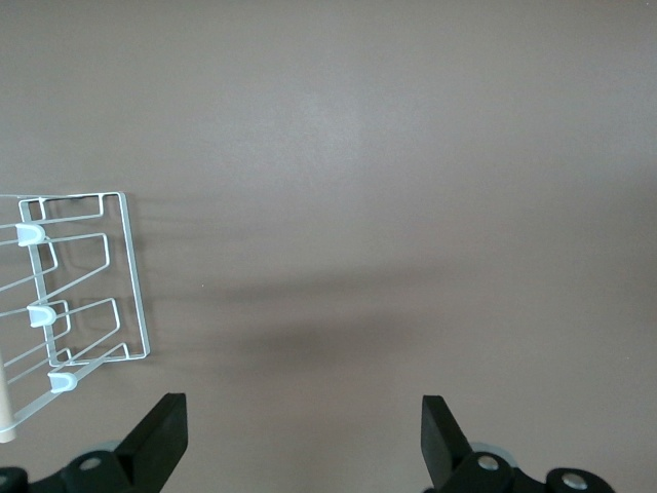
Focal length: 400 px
<question>Estimate how far from the lens the rack @ <81, 277> is. Answer in a sentence.</question>
<answer>Its depth is about 53.0 centimeters.</answer>
<question>does pixel <323, 146> sit further than 120 centimeters away from the lens</question>
<answer>No.</answer>
<question>Where along the depth axis is pixel <511, 149>, counting from the camera? Answer in a sentence.</question>
<answer>The depth is 51.5 centimeters.</answer>
<question>How far away from the viewer does pixel <280, 254> sit? Answer in a sentence.</question>
<answer>Pixel <280, 254> sits about 53.0 centimeters away.</answer>
<question>Depth estimate for pixel <359, 166>, please. Answer in a sentence.</question>
<answer>It's 51.5 centimeters away.</answer>
<question>How far into the scene is pixel <624, 412>, counting from the camera? Tell me briefly.</question>
<answer>Maybe 57.1 centimeters.</answer>
<question>depth of pixel <562, 446>
Answer in a sentence.</question>
<answer>I'd estimate 57.7 centimeters.</answer>
<question>What distance separates pixel <309, 206> from the camera? Tell me briefly.</question>
<answer>Approximately 52.2 centimeters.</answer>
